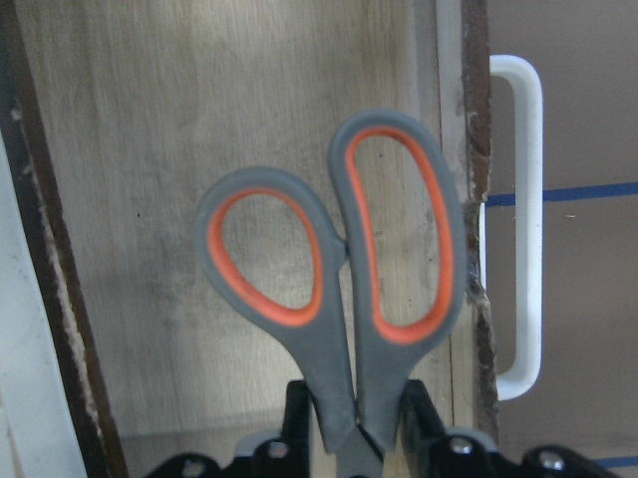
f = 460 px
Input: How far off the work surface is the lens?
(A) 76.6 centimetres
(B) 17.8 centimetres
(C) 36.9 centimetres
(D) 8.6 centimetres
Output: C
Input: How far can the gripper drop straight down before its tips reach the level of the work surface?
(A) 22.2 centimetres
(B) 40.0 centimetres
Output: A
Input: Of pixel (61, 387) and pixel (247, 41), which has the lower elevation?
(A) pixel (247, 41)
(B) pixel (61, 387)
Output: A
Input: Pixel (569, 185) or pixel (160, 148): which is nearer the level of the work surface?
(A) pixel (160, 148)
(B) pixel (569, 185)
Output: B
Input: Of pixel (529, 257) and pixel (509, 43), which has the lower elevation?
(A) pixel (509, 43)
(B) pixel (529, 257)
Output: A
